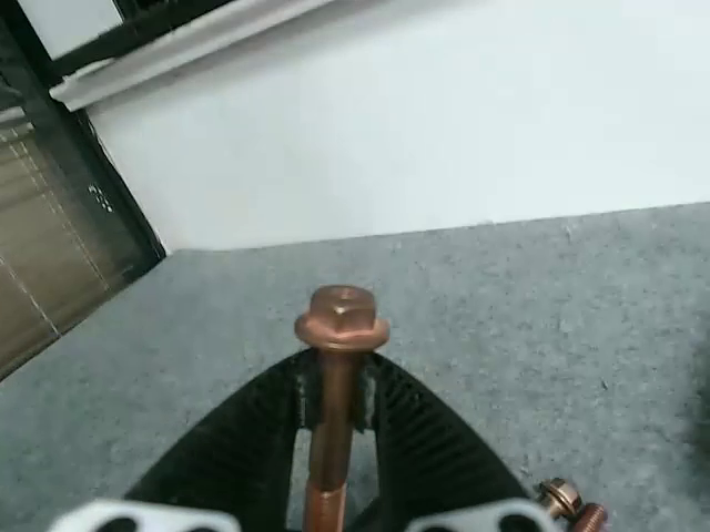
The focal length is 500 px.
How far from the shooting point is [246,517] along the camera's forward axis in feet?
0.252

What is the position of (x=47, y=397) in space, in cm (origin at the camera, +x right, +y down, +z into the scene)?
(-33.3, 13.6, 52.1)

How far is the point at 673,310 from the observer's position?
319 mm

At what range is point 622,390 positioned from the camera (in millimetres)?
280

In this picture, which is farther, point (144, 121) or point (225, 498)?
point (144, 121)

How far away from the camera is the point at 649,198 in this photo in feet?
1.405

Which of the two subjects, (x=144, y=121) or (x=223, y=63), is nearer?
(x=223, y=63)

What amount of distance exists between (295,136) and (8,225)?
413 mm

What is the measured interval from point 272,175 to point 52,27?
0.347 m

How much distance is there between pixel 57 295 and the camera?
0.704m

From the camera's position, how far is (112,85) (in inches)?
23.90

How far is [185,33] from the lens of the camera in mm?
509

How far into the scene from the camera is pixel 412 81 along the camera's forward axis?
0.461m

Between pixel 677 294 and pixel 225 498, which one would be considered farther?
pixel 677 294

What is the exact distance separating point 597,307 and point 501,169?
0.177 m

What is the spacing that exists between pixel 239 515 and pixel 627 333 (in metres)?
0.302

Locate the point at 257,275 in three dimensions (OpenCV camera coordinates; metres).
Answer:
(-0.132, 0.011, 0.604)

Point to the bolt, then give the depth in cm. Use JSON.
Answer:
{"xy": [341, 324], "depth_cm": 10.3}
